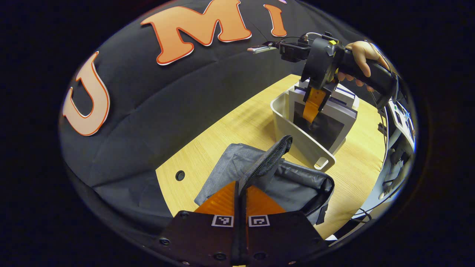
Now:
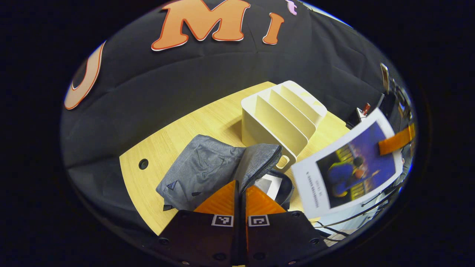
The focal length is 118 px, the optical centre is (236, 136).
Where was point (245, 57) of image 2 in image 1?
[261, 53]
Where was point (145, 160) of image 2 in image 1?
[181, 171]
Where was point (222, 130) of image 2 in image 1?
[256, 135]
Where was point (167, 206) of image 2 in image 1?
hidden
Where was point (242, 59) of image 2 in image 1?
[259, 56]
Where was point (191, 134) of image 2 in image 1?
[225, 142]
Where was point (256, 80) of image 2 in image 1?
[279, 75]
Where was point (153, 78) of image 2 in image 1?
[171, 93]
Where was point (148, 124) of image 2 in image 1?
[179, 136]
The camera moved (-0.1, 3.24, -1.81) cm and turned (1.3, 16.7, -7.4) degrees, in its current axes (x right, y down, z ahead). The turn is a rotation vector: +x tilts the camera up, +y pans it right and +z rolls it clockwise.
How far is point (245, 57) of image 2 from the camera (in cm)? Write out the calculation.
Same point in image 1: (261, 53)
Lens distortion: too large to triangulate
Depth by eye ≈ 50.1 cm
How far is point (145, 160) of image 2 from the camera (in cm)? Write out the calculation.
Same point in image 1: (181, 171)
Lens distortion: too large to triangulate
Depth by eye ≈ 40.8 cm
